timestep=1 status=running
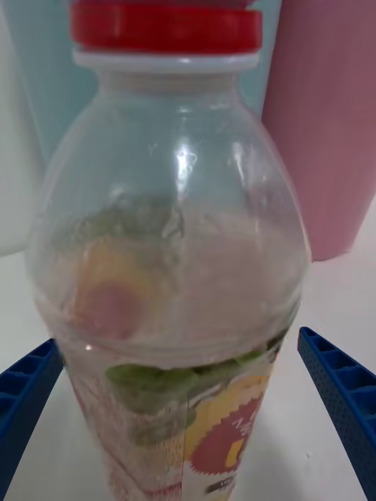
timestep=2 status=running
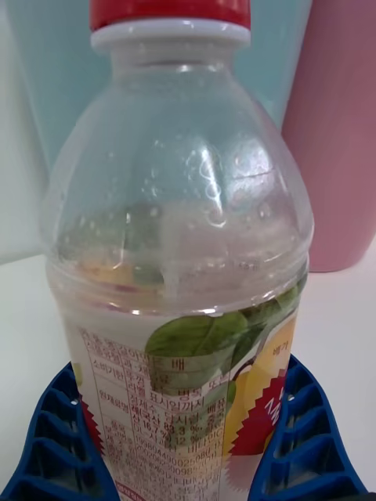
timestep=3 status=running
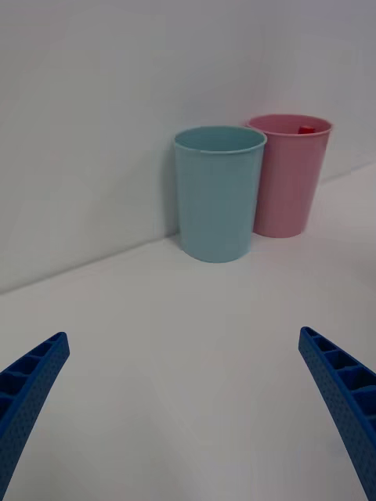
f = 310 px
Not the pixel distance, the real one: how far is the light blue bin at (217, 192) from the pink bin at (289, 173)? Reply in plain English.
Somewhere around 16.3 centimeters.
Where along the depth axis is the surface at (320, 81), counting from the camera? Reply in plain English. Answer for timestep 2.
Close to 19.8 centimeters.
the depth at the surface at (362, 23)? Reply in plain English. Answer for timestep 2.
Maybe 17.3 centimeters.
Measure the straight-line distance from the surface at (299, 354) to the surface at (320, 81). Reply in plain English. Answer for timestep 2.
~18.4 centimeters
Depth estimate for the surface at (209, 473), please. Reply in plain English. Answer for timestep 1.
I'd say 10.6 centimeters.
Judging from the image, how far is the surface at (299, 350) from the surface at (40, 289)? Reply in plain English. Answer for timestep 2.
~21.2 centimeters
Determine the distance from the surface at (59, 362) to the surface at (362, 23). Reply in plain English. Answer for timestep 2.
I get 27.8 centimeters.
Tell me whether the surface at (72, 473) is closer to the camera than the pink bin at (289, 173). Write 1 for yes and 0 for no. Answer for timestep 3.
1
